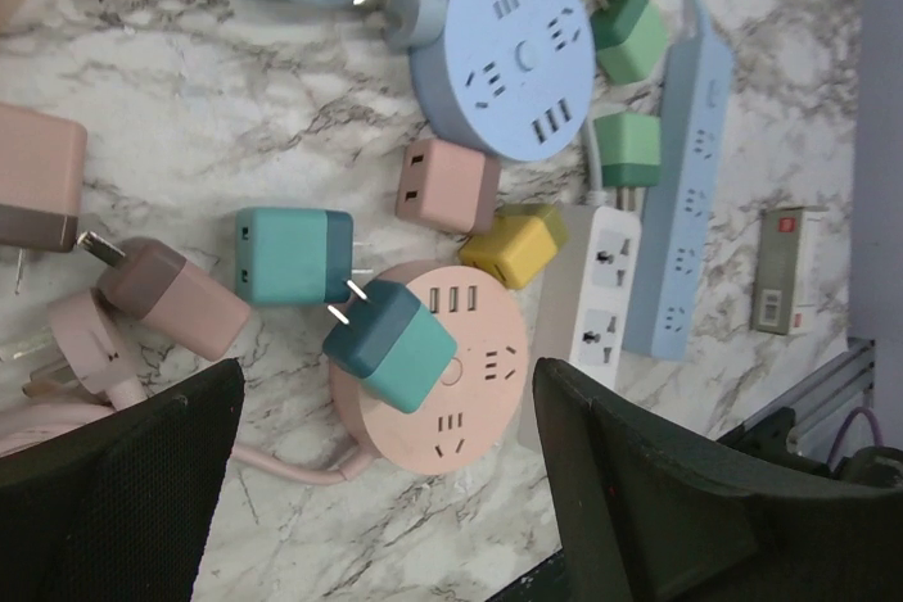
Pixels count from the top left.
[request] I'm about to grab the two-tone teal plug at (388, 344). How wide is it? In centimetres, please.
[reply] 5.0
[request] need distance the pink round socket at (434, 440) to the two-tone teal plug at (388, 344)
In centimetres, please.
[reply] 7.9
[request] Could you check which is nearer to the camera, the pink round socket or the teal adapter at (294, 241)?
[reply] teal adapter
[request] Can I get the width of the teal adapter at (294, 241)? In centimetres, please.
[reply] 4.8
